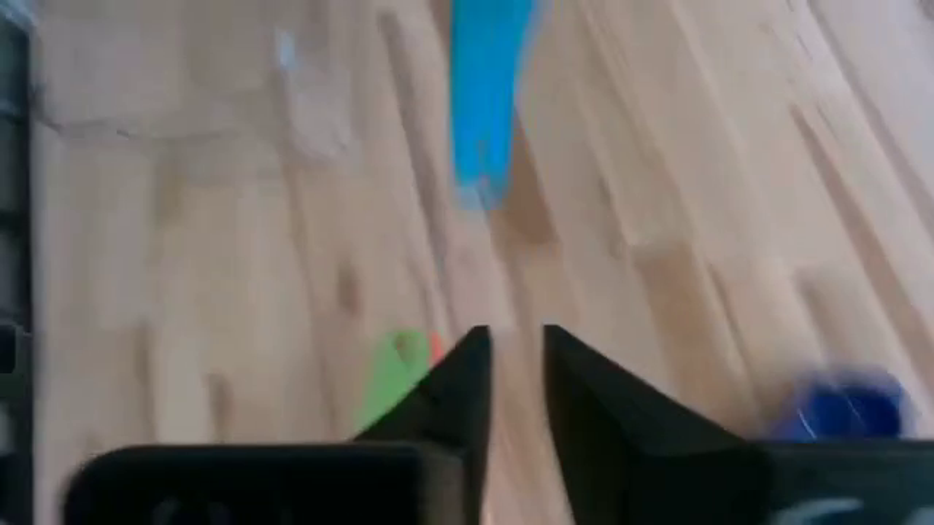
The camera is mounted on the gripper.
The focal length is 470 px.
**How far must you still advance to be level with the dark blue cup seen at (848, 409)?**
125 millimeters.

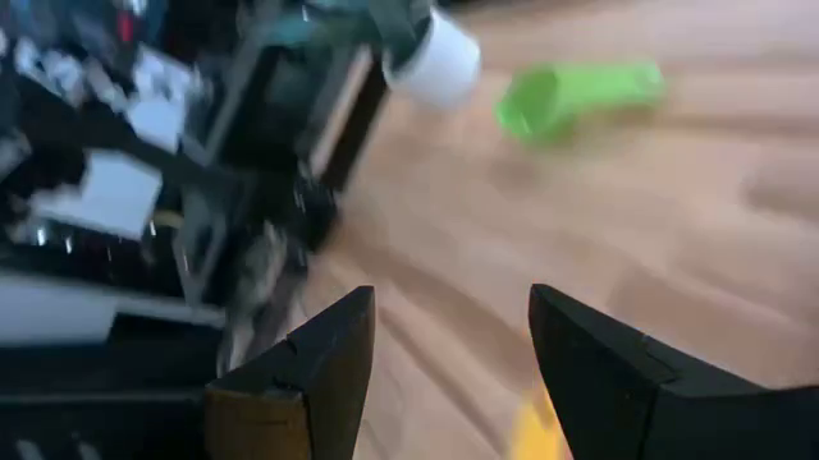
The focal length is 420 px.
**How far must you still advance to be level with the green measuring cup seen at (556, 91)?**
276 millimeters.

